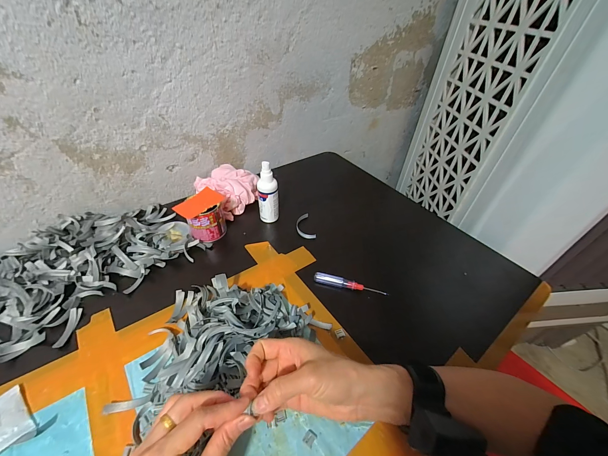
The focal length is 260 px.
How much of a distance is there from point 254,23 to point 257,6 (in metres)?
0.025

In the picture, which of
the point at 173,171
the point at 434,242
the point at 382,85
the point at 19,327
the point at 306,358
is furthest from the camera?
the point at 382,85

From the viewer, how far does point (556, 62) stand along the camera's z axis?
1.409 ft

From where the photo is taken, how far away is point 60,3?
33.3 centimetres

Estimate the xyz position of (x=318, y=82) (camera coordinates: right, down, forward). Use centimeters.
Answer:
(3.7, -35.7, 63.0)

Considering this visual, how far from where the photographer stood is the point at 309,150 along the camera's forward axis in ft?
2.432

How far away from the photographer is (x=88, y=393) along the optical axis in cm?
30.4

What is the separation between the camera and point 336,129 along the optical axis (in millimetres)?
758

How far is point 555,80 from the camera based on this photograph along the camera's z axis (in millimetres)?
429

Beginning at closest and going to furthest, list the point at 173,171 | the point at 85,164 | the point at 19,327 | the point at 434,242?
the point at 19,327, the point at 85,164, the point at 173,171, the point at 434,242

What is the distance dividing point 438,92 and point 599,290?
68.2 cm

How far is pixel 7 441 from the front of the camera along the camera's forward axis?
0.266m

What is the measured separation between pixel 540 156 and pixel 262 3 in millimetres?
567

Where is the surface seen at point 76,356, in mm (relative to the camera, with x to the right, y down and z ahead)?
(-298, 168, 336)

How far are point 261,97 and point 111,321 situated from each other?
1.643 feet

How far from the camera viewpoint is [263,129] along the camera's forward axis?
61.4cm

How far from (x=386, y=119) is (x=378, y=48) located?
0.235 metres

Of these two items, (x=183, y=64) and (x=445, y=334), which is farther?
(x=445, y=334)

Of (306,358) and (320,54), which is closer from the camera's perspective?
(306,358)

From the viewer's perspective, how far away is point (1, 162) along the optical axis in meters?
0.383

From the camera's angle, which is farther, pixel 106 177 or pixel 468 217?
pixel 468 217

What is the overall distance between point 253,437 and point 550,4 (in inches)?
31.17

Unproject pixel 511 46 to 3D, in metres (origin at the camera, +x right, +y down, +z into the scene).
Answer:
(0.412, -0.360, 0.509)
